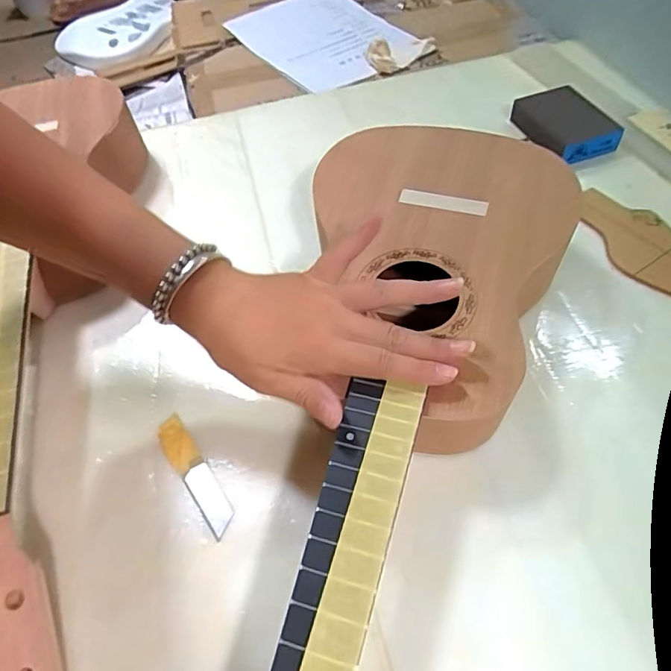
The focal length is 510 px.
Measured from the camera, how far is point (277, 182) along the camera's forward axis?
0.54m

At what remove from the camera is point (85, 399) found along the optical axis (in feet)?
1.34

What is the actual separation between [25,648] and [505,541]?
280 mm

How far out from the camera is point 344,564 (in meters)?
0.26

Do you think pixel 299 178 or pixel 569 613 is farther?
pixel 299 178

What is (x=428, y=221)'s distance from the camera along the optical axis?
38.9cm

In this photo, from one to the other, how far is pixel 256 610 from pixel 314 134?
0.49 m

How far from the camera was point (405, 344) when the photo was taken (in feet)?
0.99

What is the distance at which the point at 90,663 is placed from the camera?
0.30m

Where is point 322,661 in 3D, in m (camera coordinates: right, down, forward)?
(-0.006, 0.149, 0.235)

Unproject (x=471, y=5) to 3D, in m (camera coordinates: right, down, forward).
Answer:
(0.212, -0.514, 0.799)

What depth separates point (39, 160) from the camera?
0.950ft

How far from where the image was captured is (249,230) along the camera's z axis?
0.53 m

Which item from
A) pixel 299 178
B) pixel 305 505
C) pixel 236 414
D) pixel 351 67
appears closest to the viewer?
pixel 305 505

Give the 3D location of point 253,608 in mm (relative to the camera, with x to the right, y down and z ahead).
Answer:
(-48, 160, 301)

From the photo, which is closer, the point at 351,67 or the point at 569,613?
the point at 569,613

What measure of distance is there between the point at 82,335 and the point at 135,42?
1381mm

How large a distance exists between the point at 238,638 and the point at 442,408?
0.576ft

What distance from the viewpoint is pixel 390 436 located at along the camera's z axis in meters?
0.29

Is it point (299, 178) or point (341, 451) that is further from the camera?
point (299, 178)

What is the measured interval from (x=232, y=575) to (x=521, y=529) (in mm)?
181

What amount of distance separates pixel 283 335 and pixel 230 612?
0.17 m

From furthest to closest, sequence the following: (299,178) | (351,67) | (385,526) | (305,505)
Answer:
(351,67), (299,178), (305,505), (385,526)
